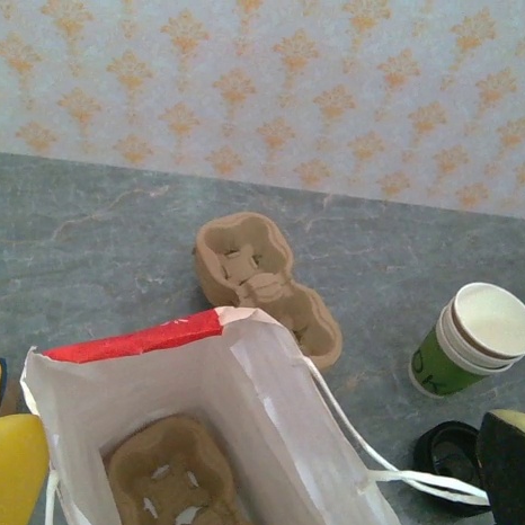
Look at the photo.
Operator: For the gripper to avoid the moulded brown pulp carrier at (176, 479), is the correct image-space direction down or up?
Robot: up
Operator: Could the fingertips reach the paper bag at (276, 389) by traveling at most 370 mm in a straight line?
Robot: yes
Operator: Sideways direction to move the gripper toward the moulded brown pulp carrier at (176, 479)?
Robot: left
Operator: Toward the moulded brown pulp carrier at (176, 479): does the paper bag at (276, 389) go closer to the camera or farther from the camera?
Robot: farther
